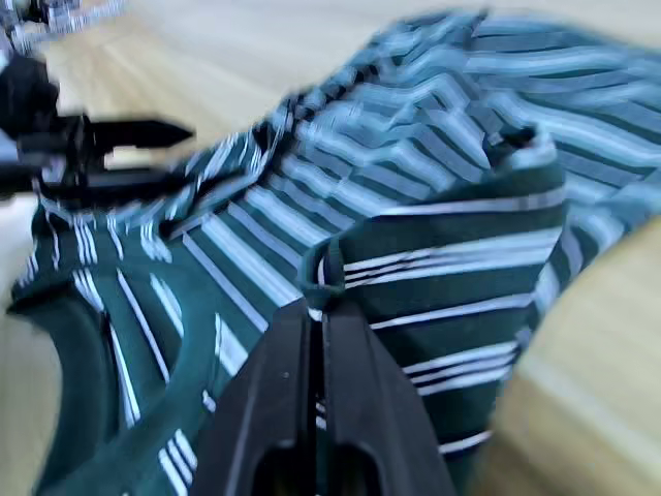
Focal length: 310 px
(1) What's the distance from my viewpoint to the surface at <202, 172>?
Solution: Maybe 24.3 centimeters.
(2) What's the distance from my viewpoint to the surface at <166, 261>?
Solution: Maybe 20.1 centimeters.
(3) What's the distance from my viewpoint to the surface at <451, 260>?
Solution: Maybe 12.6 centimeters.
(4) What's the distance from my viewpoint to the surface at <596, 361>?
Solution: Maybe 12.0 centimeters.
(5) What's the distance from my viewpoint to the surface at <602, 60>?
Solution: Maybe 20.0 centimeters.
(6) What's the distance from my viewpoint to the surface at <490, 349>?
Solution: Maybe 11.6 centimeters.
